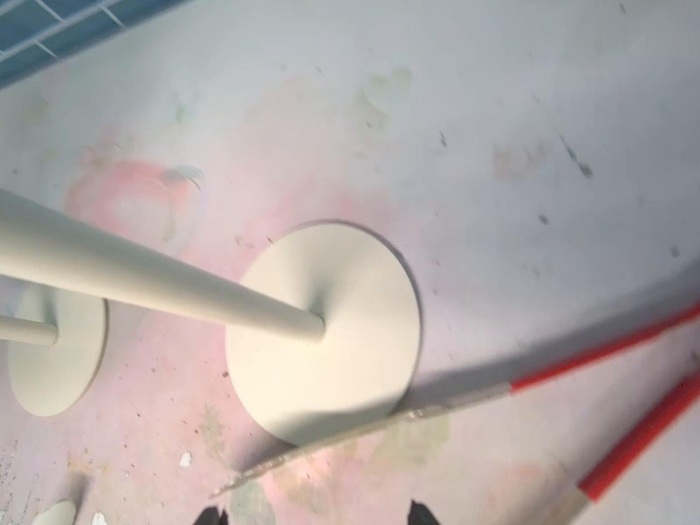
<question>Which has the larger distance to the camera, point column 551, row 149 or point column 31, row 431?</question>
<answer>Point column 31, row 431</answer>
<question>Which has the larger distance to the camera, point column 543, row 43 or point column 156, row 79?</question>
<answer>Point column 156, row 79</answer>
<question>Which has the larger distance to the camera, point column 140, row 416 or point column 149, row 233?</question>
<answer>Point column 149, row 233</answer>
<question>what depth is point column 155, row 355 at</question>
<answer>Approx. 303 millimeters</answer>
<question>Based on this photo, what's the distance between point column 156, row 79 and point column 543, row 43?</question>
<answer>Approx. 340 millimeters</answer>
